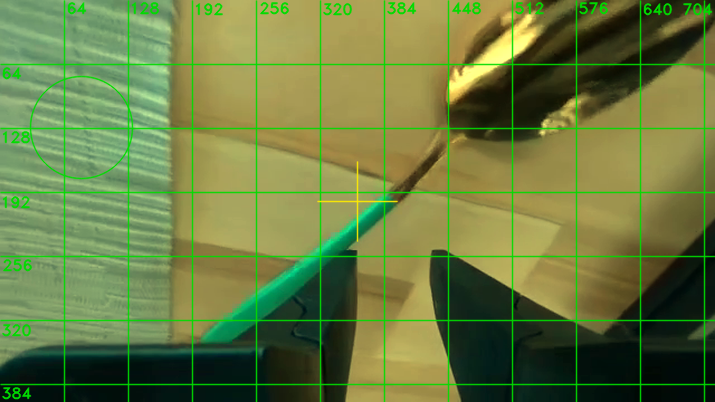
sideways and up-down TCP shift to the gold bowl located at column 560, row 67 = right: 3.3 cm / up: 5.6 cm
